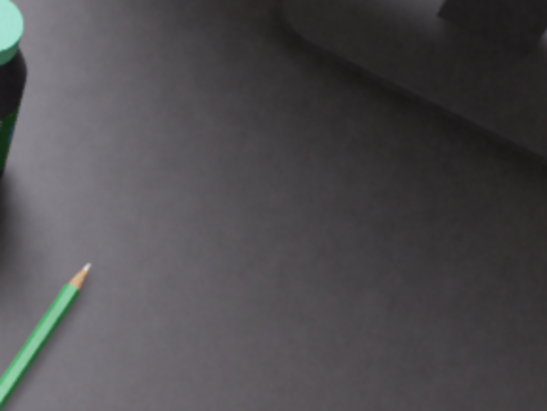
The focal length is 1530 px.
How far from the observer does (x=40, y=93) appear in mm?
797

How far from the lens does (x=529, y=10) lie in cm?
84.8

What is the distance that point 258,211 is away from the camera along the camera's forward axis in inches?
31.48

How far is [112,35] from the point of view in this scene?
0.826 metres

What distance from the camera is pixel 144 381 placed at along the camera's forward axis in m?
0.739

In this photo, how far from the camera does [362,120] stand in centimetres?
84.3

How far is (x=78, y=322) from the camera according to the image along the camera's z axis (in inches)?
29.28
